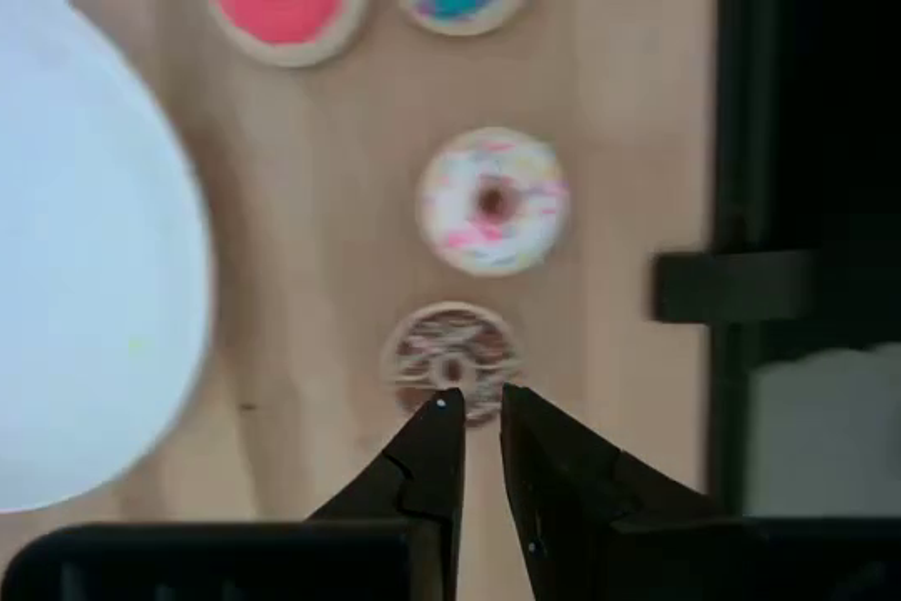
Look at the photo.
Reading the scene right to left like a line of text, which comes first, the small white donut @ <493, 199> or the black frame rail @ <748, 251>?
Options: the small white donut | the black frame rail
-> the black frame rail
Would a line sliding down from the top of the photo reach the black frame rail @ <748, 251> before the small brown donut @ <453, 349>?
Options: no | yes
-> yes
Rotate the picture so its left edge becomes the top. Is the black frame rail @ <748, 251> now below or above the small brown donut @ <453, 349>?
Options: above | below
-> below
